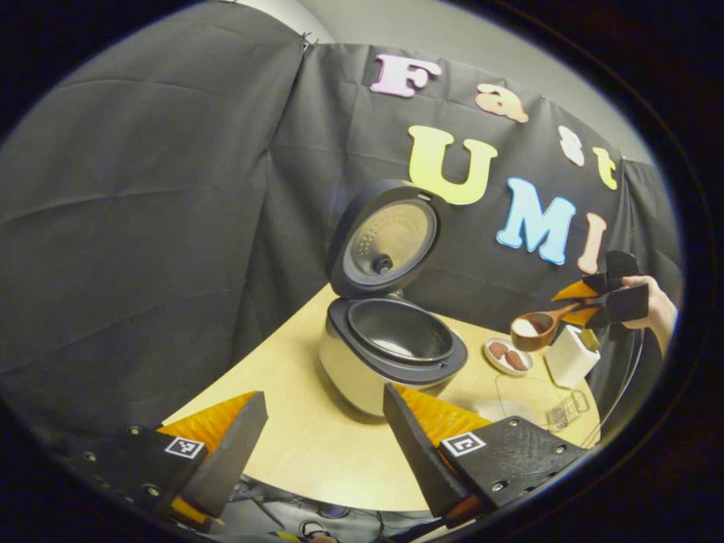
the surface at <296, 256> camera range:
0.989 m
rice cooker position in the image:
<394, 339>
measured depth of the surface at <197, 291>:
0.694 m
